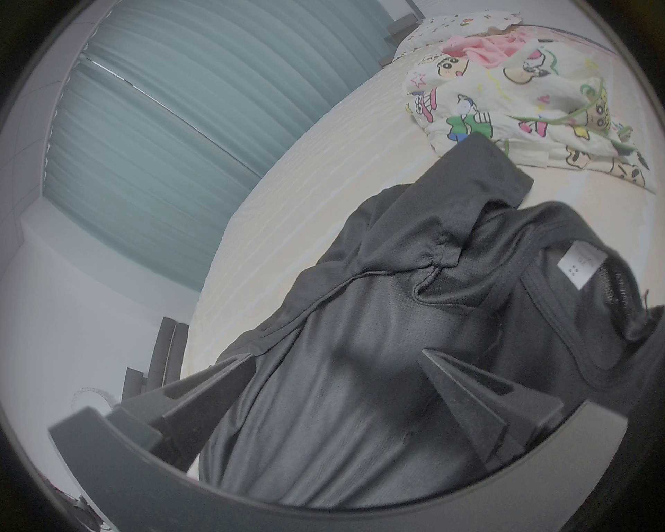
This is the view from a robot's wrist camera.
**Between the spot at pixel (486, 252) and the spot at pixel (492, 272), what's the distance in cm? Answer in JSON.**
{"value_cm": 1.4}

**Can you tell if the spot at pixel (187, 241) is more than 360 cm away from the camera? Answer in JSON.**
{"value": false}

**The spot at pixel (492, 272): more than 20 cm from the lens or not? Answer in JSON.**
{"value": false}

